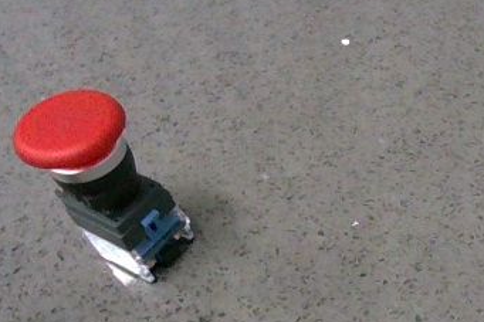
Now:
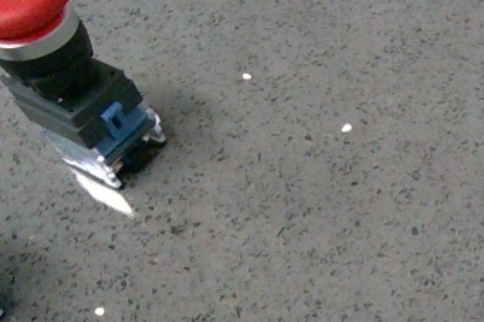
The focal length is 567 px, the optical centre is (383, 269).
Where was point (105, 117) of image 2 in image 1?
[144, 223]
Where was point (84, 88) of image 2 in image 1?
[128, 200]
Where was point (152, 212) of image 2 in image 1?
[182, 303]
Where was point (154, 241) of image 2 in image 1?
out of view
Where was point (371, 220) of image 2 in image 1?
[378, 309]
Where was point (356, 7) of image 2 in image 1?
[362, 112]
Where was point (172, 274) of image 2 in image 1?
out of view
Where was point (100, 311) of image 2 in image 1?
out of view
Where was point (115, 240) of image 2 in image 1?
out of view
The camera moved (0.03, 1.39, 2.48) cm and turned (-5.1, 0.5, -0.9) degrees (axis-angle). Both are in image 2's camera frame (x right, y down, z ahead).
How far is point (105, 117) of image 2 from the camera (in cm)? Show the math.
Same point in image 1: (144, 223)
Lens distortion: small
Corrected for the turn = (144, 223) rotated by (5.1, -0.5, 0.9) degrees = (136, 168)
Disparity in y = 168 - 117 = 51 px
Pixels from centre = 168 - 269 = -101 px
Depth = (focal length * move down - pixels from centre * move ahead) / disparity = (567 * 1.39 - (-101) * 2.48) / 51 = (788.13 - (-250.48)) / 51 = 1038.61 / 51 = 20.4 cm
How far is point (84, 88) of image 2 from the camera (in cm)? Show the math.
Same point in image 1: (128, 200)
Lens distortion: small
Corrected for the turn = (128, 200) rotated by (5.1, -0.5, 0.9) degrees = (120, 144)
Disparity in y = 144 - 88 = 56 px
Pixels from centre = 144 - 269 = -125 px
Depth = (focal length * move down - pixels from centre * move ahead) / disparity = (567 * 1.39 - (-125) * 2.48) / 56 = (788.13 - (-310)) / 56 = 1098.13 / 56 = 19.6 cm
